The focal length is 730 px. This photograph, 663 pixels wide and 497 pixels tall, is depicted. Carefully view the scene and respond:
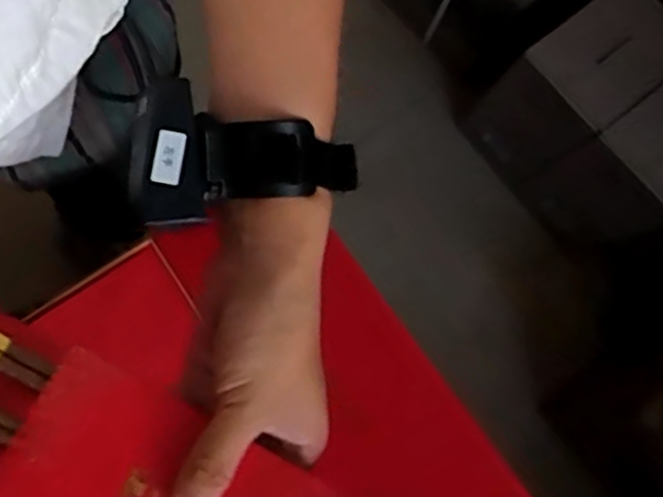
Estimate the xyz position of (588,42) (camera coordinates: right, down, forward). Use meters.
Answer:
(0.403, -0.336, 1.215)

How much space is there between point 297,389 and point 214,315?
0.053 metres

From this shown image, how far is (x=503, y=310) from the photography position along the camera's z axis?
1.481 m

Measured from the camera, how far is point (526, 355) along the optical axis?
146.0 centimetres

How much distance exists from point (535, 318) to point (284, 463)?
1.181 metres

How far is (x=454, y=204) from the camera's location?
1520 mm

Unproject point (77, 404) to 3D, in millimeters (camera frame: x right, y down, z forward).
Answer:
(-117, 71, 331)

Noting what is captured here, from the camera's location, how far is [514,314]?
1471 mm

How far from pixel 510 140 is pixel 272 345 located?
1.111m

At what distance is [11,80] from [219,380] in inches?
6.19

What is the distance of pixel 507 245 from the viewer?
149.4 centimetres

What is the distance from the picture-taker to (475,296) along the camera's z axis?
149.6 centimetres

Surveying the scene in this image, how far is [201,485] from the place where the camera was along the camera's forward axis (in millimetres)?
320

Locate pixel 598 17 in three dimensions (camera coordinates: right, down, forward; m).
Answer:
(0.424, -0.379, 1.224)

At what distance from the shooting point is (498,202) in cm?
150.0

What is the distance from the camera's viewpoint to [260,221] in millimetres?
334
